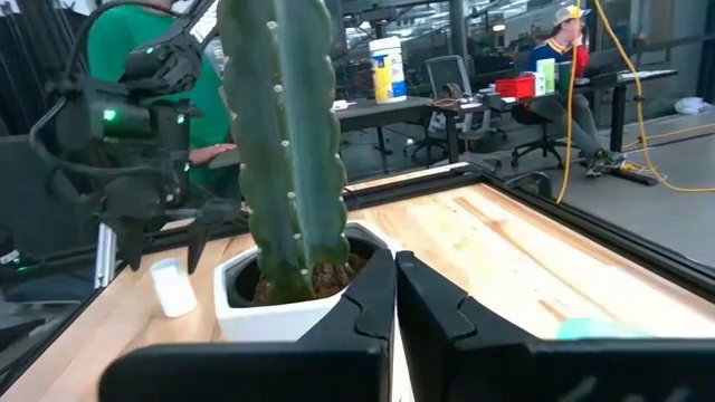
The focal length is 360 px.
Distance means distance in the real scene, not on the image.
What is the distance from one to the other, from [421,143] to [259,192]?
366.5cm

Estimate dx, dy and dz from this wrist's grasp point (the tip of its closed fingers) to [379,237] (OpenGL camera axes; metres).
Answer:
(0.001, -0.009, -0.172)

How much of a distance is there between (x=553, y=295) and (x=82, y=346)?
56.8 centimetres

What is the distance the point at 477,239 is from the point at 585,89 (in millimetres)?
2563

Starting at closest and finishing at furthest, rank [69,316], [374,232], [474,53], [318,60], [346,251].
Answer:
[318,60] < [346,251] < [374,232] < [69,316] < [474,53]

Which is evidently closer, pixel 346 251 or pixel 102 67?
pixel 346 251

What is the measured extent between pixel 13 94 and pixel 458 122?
2.987m

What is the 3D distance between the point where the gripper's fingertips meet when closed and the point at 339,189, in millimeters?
142

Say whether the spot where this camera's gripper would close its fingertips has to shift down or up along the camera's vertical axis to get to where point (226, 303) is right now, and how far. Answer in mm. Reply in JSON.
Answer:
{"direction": "down", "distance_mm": 46}

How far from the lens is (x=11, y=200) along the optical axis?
1.588 metres

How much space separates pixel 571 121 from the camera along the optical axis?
2.595 metres

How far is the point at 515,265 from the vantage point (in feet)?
1.518

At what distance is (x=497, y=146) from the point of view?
3689mm

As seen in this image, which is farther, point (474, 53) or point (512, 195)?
point (474, 53)

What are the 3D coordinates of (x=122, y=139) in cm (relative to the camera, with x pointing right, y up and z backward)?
(-25.3, 6.6, -37.5)

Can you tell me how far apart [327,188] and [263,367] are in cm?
20.8

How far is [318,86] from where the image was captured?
0.220m

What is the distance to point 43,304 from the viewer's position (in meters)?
1.485

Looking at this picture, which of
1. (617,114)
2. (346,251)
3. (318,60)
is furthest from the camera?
(617,114)

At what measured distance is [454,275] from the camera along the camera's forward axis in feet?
1.524

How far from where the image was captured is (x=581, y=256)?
456mm

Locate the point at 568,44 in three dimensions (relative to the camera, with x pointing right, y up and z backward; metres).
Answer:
(1.512, 1.170, -2.661)

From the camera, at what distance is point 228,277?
0.884 ft

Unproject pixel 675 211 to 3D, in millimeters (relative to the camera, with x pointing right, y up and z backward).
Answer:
(1919, -62, -2210)

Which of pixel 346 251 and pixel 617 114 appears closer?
pixel 346 251

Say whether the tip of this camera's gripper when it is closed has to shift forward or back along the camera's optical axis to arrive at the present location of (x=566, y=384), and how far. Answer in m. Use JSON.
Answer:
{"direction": "back", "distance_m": 0.073}

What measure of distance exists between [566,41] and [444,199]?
2636mm
